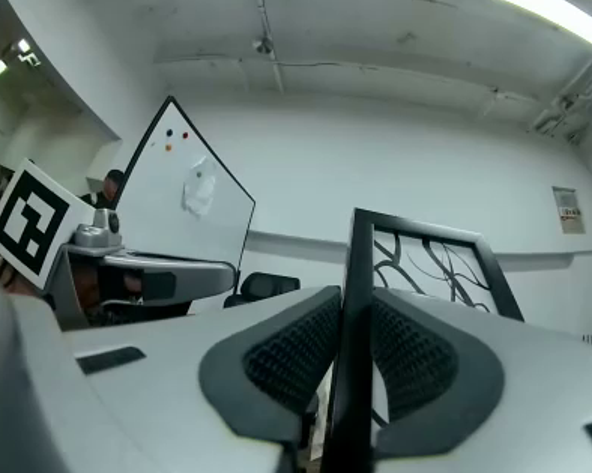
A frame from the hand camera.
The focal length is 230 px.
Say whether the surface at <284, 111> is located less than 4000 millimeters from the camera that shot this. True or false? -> True.
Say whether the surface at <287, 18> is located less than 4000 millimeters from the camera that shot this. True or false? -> True.
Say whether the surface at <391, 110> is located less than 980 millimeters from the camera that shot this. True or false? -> False.
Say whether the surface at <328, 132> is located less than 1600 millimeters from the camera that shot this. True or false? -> False.
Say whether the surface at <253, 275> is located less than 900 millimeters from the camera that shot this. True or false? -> False.
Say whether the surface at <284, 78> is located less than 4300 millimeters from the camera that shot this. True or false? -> True.
